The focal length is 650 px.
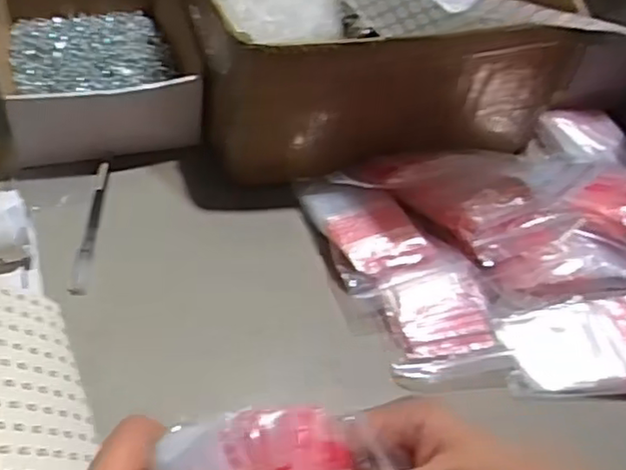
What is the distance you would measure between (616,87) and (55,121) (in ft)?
1.54

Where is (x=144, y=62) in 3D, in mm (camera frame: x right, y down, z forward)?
(-158, -159, 585)

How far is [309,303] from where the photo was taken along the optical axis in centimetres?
43.9

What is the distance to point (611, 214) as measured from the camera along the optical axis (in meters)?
0.50

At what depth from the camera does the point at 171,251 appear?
0.46 metres

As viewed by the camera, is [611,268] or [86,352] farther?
[611,268]

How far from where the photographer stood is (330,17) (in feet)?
1.63

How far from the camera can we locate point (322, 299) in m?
0.44

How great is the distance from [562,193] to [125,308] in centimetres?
31.8

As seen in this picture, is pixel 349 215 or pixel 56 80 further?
pixel 56 80

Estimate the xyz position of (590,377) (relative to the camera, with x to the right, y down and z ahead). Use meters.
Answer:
(0.154, 0.085, 0.435)

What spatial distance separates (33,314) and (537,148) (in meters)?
0.43

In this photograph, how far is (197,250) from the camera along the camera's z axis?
465 millimetres

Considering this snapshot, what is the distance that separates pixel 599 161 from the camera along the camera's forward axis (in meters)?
0.57

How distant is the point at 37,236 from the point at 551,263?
0.34m

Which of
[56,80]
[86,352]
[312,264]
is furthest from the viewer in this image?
[56,80]

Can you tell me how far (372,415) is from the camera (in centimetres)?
30.3

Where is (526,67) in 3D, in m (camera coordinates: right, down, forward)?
(0.139, -0.117, 0.513)

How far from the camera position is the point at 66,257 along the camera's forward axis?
0.43 metres

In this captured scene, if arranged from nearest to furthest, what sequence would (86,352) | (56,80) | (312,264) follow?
(86,352) < (312,264) < (56,80)

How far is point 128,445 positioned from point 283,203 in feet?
0.93

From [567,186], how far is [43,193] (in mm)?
384
